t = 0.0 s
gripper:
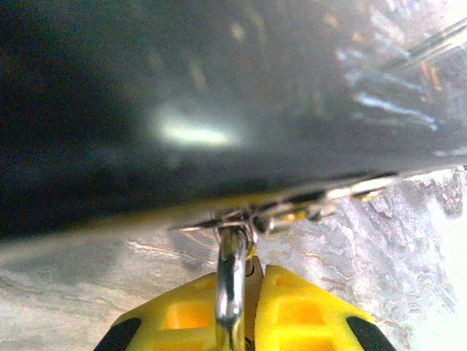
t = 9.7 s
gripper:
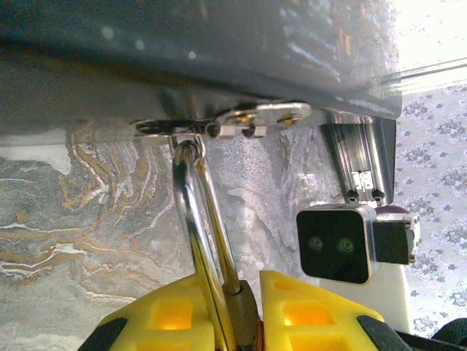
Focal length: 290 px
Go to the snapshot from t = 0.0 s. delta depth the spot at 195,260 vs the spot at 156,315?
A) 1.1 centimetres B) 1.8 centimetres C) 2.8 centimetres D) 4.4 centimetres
D
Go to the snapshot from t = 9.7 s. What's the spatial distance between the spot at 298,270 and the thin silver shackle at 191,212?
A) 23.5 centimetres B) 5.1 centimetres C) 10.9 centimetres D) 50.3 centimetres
A
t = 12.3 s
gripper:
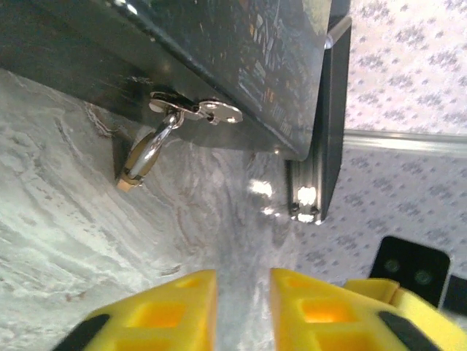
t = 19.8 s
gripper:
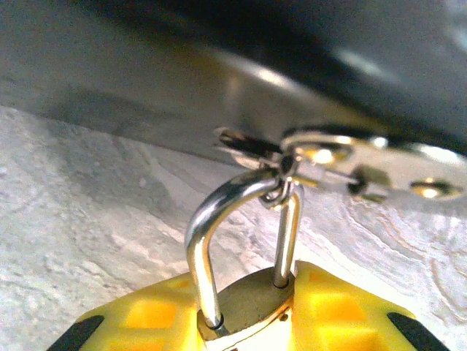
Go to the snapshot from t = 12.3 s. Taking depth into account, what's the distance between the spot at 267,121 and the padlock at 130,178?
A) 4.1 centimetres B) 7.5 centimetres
B
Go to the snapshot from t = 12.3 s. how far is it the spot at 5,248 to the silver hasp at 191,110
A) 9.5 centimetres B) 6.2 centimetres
A
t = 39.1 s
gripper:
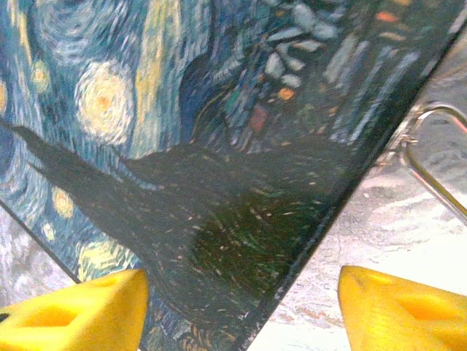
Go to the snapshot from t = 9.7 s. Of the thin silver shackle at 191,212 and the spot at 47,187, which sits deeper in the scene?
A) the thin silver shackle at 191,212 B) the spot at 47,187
B
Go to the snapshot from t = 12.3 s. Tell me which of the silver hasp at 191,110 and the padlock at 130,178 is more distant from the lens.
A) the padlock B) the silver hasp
A
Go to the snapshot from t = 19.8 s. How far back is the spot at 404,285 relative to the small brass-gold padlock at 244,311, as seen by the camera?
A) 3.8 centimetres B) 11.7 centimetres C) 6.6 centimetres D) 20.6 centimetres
C
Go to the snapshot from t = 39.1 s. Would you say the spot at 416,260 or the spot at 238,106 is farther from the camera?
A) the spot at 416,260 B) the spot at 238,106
A
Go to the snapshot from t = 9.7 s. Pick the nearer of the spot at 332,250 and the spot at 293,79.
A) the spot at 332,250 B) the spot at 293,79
B
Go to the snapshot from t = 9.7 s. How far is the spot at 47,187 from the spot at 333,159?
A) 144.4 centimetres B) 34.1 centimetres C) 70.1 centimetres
B
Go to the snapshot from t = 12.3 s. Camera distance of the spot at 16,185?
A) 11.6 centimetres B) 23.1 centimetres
A
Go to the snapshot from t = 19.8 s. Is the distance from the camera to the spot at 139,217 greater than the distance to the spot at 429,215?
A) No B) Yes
A
